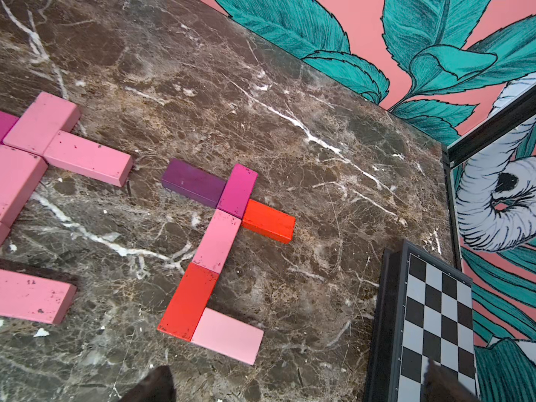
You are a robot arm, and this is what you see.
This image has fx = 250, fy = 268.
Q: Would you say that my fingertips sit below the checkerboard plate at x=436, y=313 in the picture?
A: Yes.
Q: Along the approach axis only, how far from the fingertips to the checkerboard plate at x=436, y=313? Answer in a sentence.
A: The checkerboard plate at x=436, y=313 is 182 millimetres ahead.
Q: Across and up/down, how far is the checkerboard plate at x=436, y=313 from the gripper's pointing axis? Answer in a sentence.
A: The gripper should go 173 millimetres right and 140 millimetres down.
